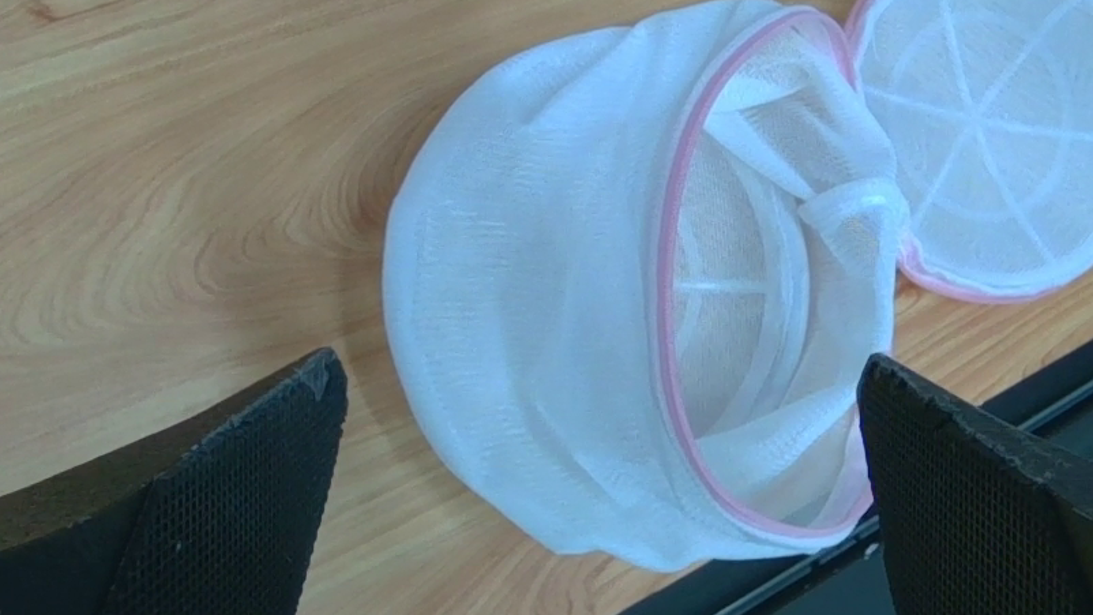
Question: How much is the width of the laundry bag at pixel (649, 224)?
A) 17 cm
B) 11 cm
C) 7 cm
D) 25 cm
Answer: A) 17 cm

